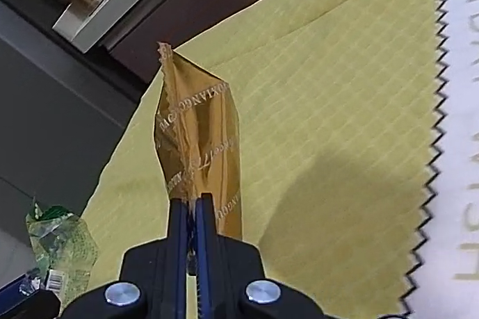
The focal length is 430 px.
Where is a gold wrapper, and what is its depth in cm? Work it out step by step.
Location: (200, 126)
Edge pixels: (154, 143), (239, 140)
Size in the image = sqrt((239 - 154)**2 + (143 - 140)**2) = 85 px
True size ~ 2.8 cm
Distance = focal length * true size / size in the image = 430 * 2.8 / 85 = 14.2 cm
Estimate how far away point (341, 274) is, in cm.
16.4
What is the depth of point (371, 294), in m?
0.15
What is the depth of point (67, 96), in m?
0.81
